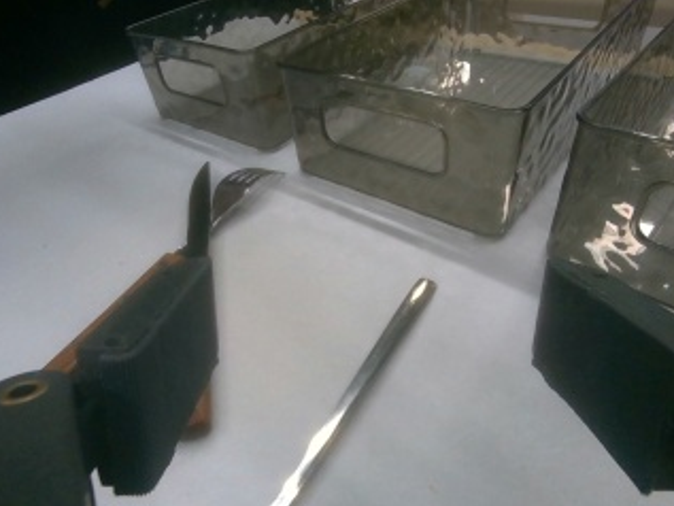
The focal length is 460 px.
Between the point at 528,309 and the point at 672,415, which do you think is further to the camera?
the point at 528,309

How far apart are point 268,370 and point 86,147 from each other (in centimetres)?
29.6

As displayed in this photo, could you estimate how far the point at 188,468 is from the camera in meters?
0.18

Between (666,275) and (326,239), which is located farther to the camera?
(326,239)

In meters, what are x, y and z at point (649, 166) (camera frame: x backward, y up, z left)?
(-0.177, 0.033, -0.120)

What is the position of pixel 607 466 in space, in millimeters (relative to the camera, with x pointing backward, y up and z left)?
(-163, -76, -95)

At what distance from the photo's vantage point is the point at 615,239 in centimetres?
20.5

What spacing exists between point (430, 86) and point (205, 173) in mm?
213

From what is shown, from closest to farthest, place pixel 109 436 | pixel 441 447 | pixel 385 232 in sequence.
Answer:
pixel 109 436 < pixel 441 447 < pixel 385 232

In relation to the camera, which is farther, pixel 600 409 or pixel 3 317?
pixel 3 317

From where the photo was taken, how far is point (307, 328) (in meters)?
0.22

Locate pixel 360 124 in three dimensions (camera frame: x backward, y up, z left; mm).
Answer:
(-357, 99, -18)

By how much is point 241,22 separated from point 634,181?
1.342 feet

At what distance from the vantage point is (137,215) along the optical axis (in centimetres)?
30.8

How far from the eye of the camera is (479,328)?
0.698 feet

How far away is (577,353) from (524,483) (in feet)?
0.32

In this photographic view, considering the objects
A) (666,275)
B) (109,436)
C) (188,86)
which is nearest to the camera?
(109,436)

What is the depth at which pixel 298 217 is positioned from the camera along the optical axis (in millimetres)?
288

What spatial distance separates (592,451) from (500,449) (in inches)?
1.27

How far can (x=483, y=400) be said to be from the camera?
18.6 centimetres

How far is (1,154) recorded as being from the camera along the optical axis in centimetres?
39.7

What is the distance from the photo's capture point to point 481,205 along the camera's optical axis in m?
0.24

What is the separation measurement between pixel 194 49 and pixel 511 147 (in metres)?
0.24
